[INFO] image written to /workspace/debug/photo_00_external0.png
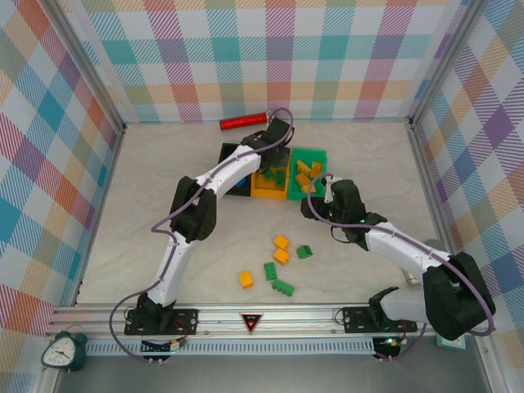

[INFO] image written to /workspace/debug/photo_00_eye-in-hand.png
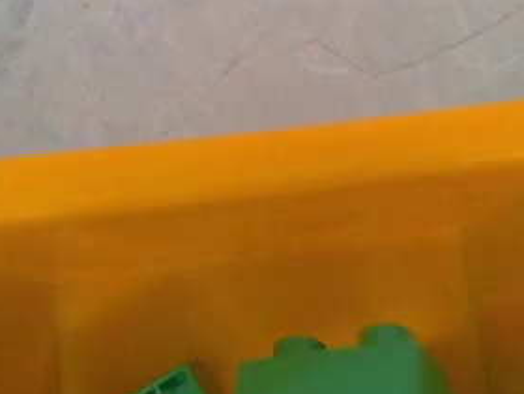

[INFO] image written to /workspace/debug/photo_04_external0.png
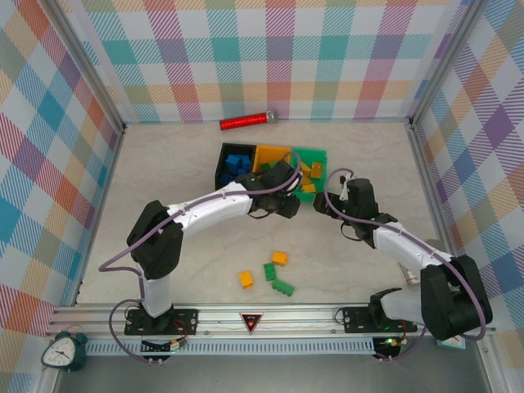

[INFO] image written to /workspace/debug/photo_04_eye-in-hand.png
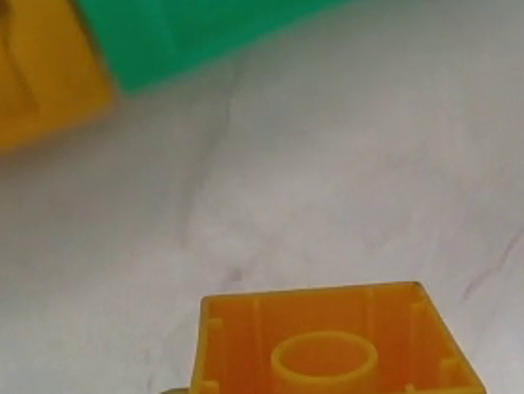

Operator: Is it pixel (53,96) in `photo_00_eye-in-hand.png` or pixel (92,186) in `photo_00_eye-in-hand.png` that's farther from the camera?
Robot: Pixel (53,96) in `photo_00_eye-in-hand.png` lies farther out.
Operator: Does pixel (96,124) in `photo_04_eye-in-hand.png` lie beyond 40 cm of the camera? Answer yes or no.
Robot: no
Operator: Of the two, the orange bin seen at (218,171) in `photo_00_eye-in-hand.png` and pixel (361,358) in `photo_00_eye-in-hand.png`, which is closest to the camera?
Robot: The orange bin seen at (218,171) in `photo_00_eye-in-hand.png` is closer.
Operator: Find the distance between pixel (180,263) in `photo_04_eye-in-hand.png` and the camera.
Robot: 20.0 cm or so.
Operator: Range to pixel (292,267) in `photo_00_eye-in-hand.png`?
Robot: Approximately 17.4 cm.
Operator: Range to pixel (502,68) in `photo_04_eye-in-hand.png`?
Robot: 20.6 cm or so.
